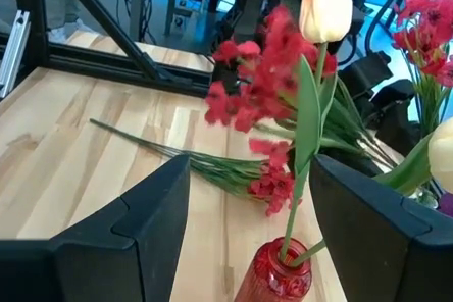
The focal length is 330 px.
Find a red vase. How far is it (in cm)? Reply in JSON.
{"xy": [274, 283], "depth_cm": 26.4}
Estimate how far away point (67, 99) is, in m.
0.568
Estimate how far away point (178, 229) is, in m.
0.086
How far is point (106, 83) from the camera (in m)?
0.632
